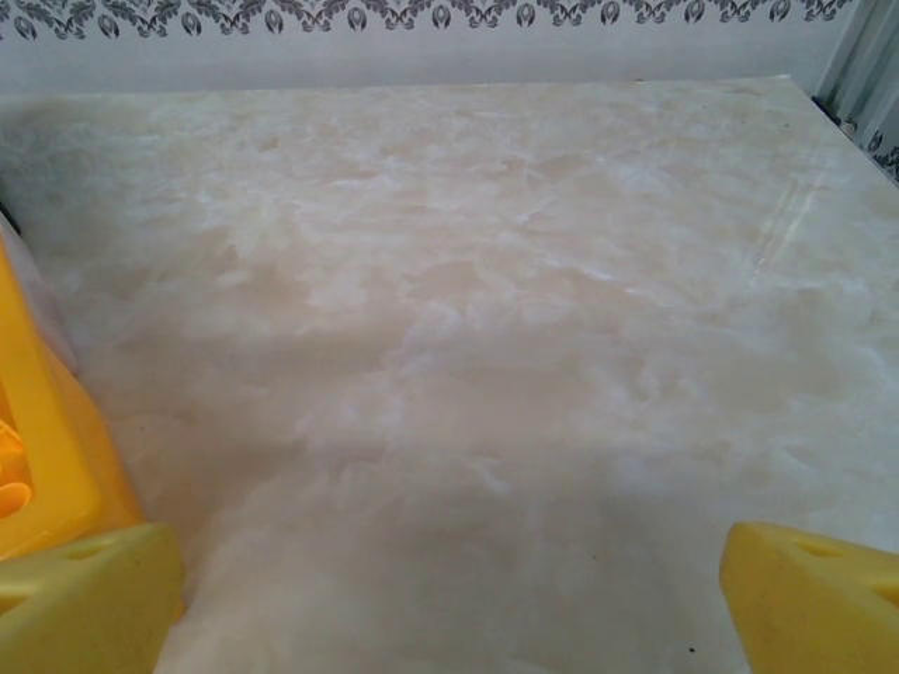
**Question:** Advance the TCP 1 centimetre along its approach direction: would it remain short of the orange-yellow bin at 35,450? (yes/no)
**Answer:** yes

**Question:** Please say if the orange-yellow bin at 35,450 is on the left or right of the tool.
**Answer:** left

